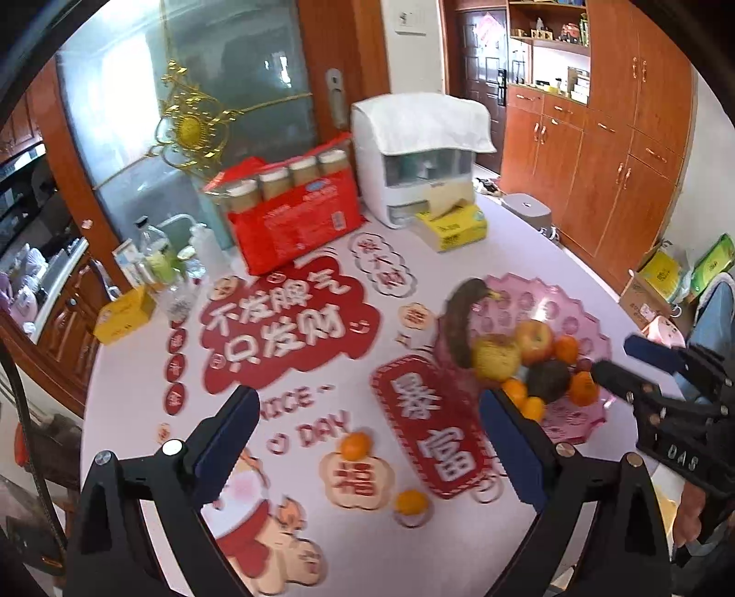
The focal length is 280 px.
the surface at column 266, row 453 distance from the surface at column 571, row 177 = 2.124 metres
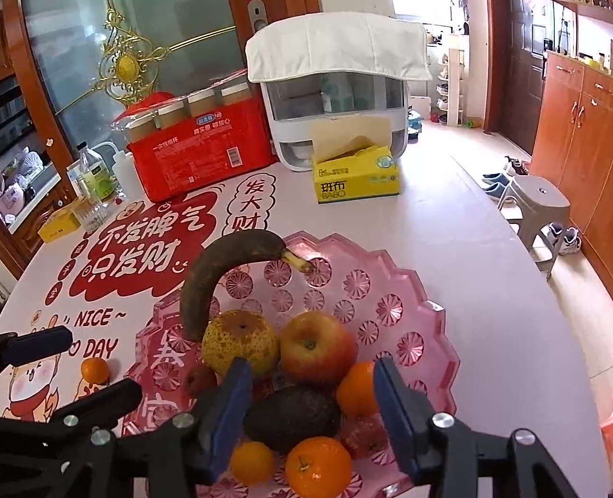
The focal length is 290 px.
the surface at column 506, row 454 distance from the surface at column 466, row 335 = 0.236 metres
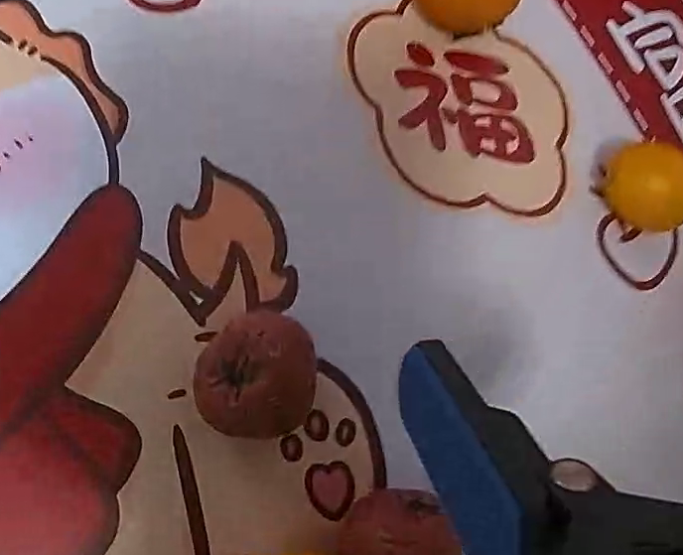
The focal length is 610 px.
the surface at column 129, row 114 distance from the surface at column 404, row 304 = 0.102 metres
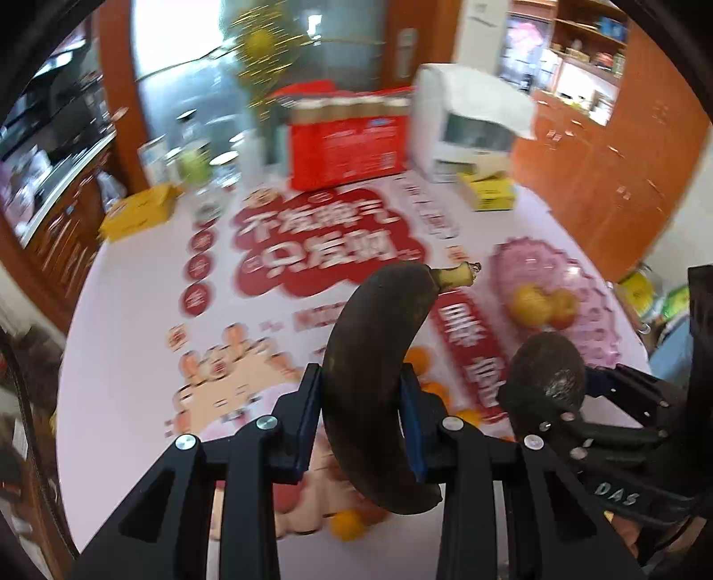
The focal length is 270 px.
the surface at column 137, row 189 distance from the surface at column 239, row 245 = 0.417 metres
